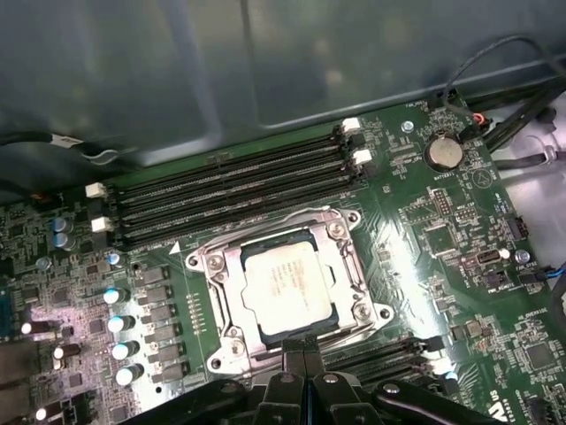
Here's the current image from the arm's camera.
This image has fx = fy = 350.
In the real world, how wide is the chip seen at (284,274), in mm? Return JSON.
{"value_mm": 44}
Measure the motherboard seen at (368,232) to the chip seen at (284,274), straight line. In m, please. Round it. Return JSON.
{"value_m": 0.06}
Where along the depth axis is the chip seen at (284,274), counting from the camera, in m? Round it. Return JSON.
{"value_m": 0.19}
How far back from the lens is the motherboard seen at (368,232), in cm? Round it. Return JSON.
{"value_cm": 20}
